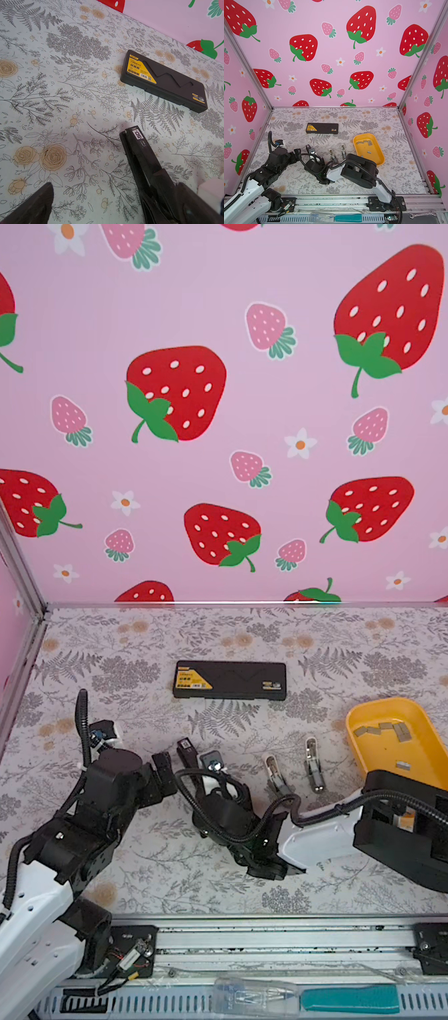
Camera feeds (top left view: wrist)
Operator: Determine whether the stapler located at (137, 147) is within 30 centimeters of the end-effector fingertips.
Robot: Yes.
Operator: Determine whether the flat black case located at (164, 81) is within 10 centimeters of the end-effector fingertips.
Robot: No.
